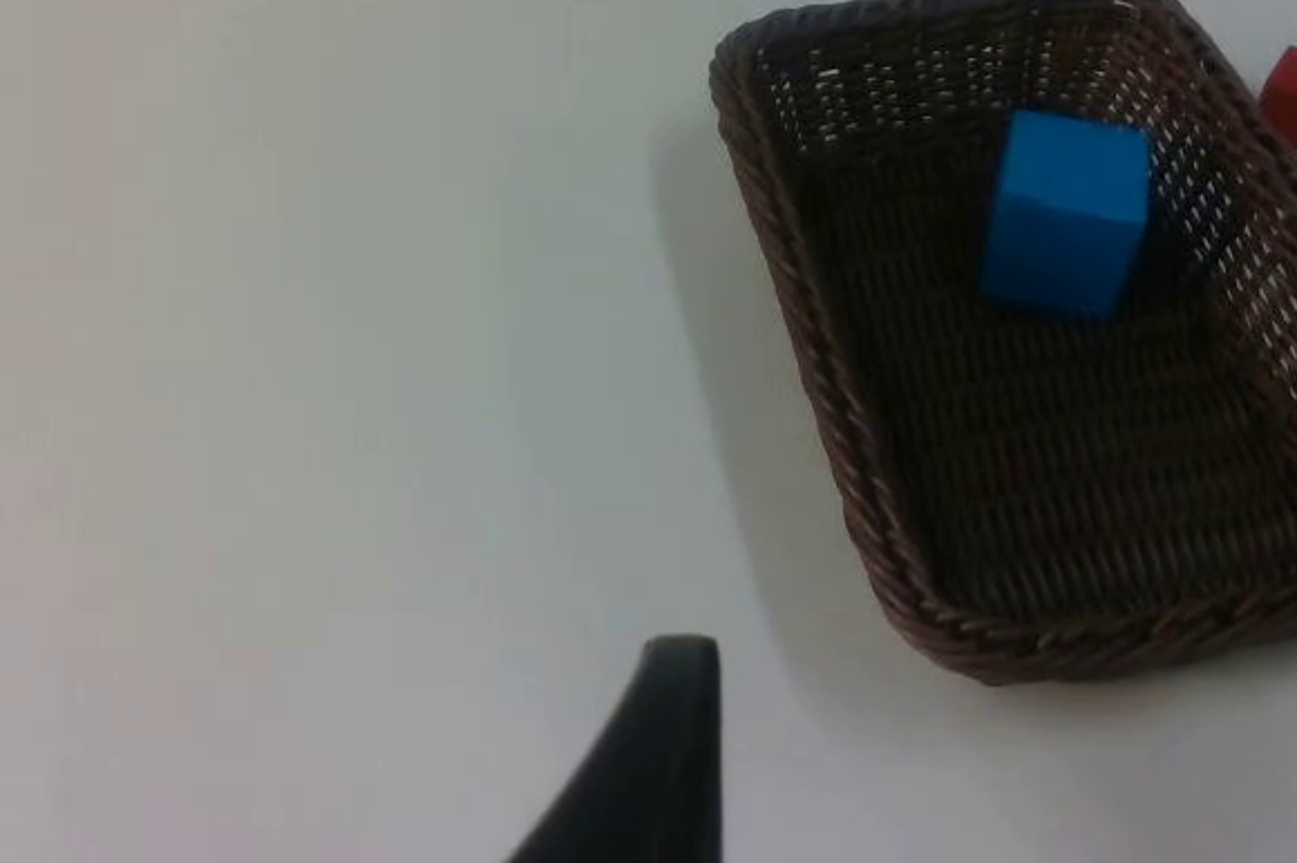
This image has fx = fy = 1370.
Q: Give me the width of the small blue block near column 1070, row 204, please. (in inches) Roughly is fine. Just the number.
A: 2
